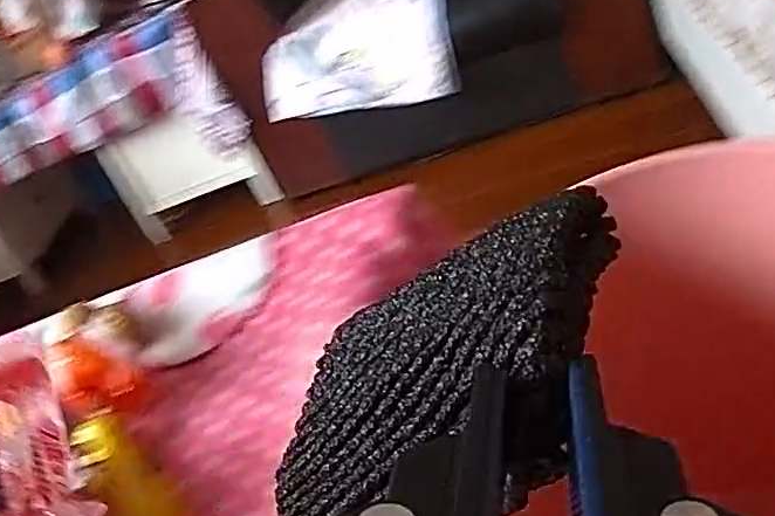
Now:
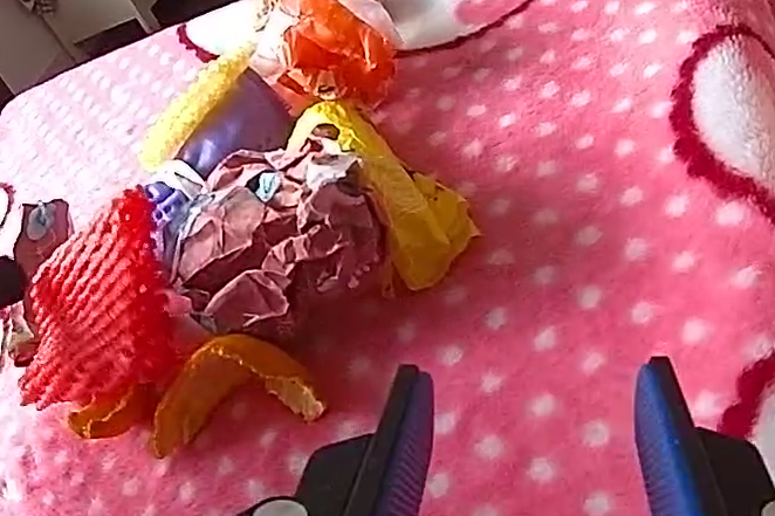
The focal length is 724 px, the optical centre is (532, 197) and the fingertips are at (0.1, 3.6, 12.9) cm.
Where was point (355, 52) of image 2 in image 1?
[108, 382]
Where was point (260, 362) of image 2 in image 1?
out of view
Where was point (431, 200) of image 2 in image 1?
[153, 496]
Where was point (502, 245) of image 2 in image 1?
out of view
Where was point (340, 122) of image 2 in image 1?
[100, 436]
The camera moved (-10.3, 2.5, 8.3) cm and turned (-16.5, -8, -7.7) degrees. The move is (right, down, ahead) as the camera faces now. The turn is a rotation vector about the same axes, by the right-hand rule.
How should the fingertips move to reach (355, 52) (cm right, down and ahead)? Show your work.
In image 1: (108, 382)
Lens distortion: too large to triangulate
Depth by eye: about 26.3 cm
Right of the camera: about -6.7 cm
Down from the camera: about -5.5 cm
From the fingertips = (right, down, depth) - fingertips = (-6.7, -5.5, 26.3) - (0.1, 3.6, 12.9) = (-6.8, -9.1, 13.4) cm
Would the fingertips close on that exact spot? no
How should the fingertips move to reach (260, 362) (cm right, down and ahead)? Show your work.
In image 1: out of view, so can't triangulate
Depth by eye: about 18.9 cm
Right of the camera: about -7.6 cm
Down from the camera: about 4.6 cm
From the fingertips = (right, down, depth) - fingertips = (-7.6, 4.6, 18.9) - (0.1, 3.6, 12.9) = (-7.7, 1.0, 6.0) cm
Would the fingertips close on that exact spot? no
